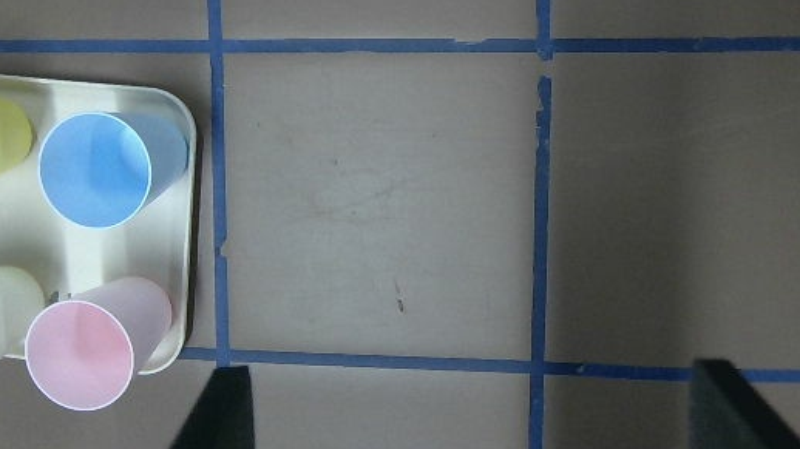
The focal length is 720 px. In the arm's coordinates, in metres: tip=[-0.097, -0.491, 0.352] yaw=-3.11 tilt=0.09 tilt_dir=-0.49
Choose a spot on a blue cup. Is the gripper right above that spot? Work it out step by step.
Blue cup: at (107, 164)
Spot straight below the gripper: (471, 164)
Error right in the image ≈ -0.263 m
Error up in the image ≈ 0.007 m
Image right, in the arm's axes = (cos(yaw), sin(yaw)) = (cos(-3.11), sin(-3.11)) = (-1.000, -0.032)
Image up, in the arm's axes = (-sin(yaw), cos(yaw)) = (0.032, -1.000)
Move = error right * image right + error up * image up = -0.263 * (-1.000, -0.032) + 0.007 * (0.032, -1.000) = (0.263, 0.001) m
Target = tip + move = (-0.097, -0.491) + (0.263, 0.001) = (0.166, -0.490) m
Length of the move = sqrt(0.263^2 + 0.001^2) = 0.263 m
Lined up (within 0.02 m)? 0.263 >= 0.02, so no
